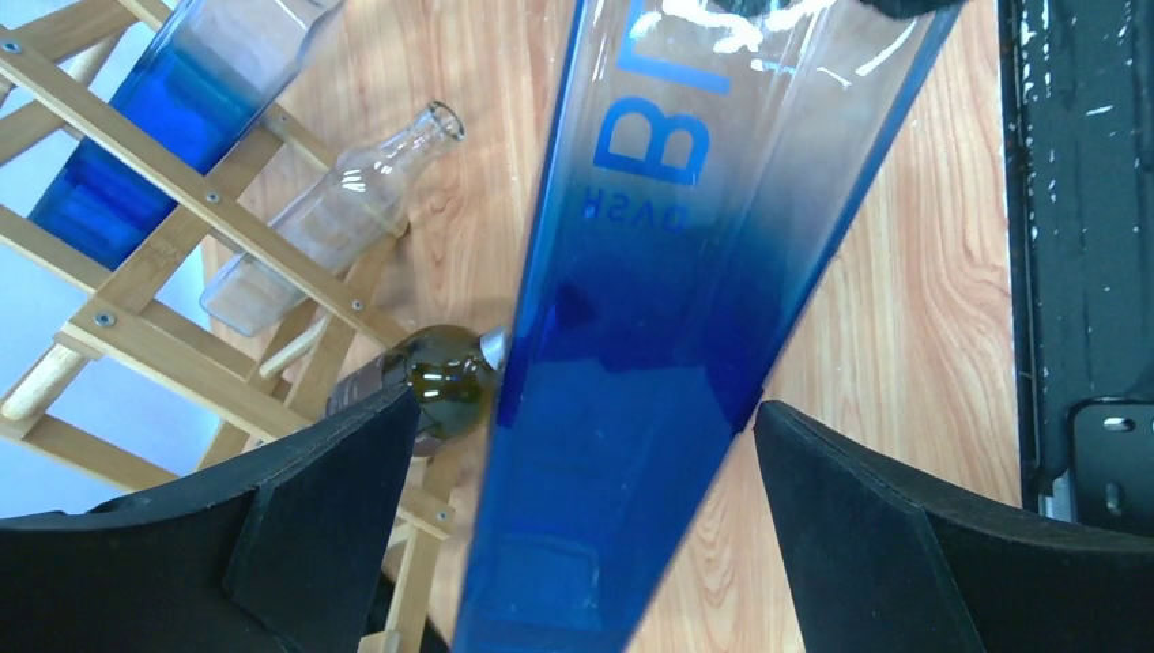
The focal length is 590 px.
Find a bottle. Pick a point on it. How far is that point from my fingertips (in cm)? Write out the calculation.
Where the fingertips would meet: at (584, 405), depth ≈ 14.9 cm
Bottle: at (442, 361), depth ≈ 34.4 cm
Forward = object depth − fingertip depth = 34.4 − 14.9 = 19.5 cm
Right of the fingertips ≈ -8.4 cm
Down from the fingertips ≈ -0.2 cm
Distance = √(forward² + right² + down²) = √(19.5² + (-8.4)² + (-0.2)²) = 21.2 cm
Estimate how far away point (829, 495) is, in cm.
10.3
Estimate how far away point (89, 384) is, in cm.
55.2
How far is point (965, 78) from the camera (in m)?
0.296
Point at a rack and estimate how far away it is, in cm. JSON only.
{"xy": [125, 327], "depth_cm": 27.1}
